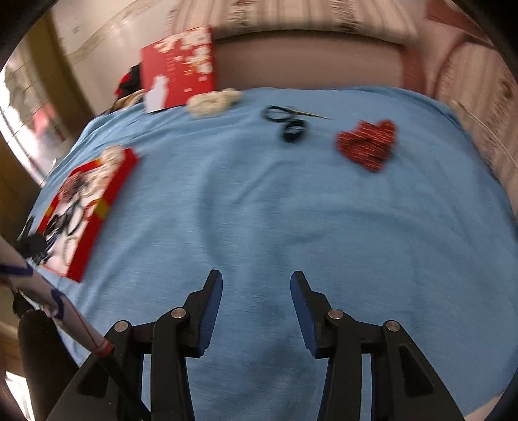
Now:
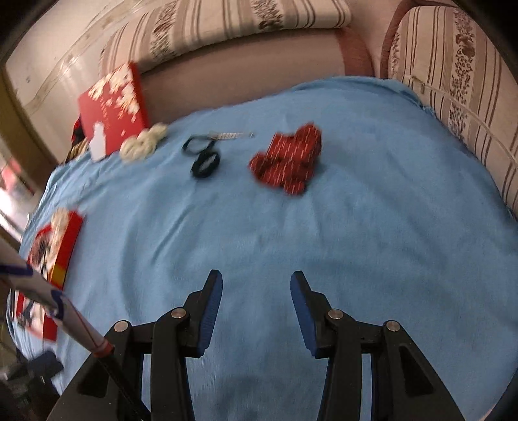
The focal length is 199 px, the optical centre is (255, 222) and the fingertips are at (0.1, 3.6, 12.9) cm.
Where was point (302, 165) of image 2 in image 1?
[383, 149]
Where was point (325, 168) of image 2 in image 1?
[395, 157]
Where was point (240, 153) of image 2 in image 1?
[320, 129]
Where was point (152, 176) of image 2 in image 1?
[229, 130]
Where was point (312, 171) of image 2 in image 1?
[388, 156]
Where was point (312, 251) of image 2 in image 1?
[389, 214]
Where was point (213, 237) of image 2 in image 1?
[303, 191]
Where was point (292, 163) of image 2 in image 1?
[376, 145]
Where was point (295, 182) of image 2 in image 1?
[374, 161]
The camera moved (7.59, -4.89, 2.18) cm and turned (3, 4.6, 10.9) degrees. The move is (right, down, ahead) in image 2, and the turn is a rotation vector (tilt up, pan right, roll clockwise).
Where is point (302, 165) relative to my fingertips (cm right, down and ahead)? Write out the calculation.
Same point in image 1: (383, 149)
Lens distortion: too large to triangulate
Depth ≈ 19.2 cm
Right of the camera ≈ 4.7 cm
Down from the camera ≈ -5.8 cm
From the fingertips = (right, down, depth) − fingertips = (4.7, -5.8, 19.2) − (0.1, 3.6, 12.9) = (4.6, -9.4, 6.3) cm
Is that point where the fingertips would close? no
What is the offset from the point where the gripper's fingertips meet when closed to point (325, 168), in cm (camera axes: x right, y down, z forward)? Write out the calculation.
Same point in image 1: (395, 157)
Lens distortion: too large to triangulate
Depth ≈ 21.8 cm
Right of the camera ≈ 8.2 cm
Down from the camera ≈ -6.4 cm
From the fingertips = (right, down, depth) − fingertips = (8.2, -6.4, 21.8) − (0.1, 3.6, 12.9) = (8.1, -10.0, 8.9) cm
Is that point where the fingertips would close? no
